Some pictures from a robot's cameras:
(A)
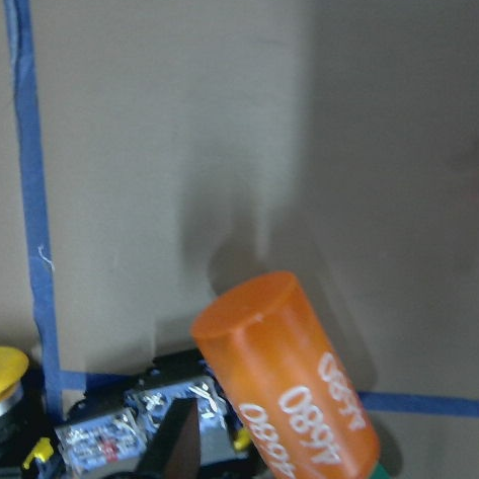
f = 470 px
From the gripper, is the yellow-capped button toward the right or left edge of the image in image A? left
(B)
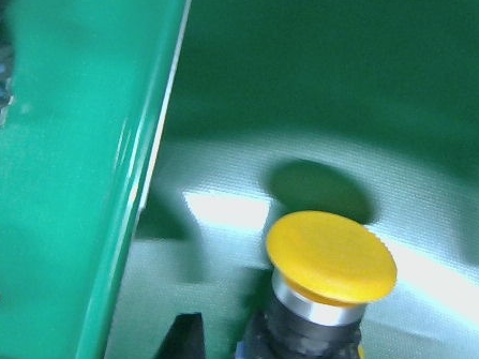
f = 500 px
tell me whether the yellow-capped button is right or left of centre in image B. right
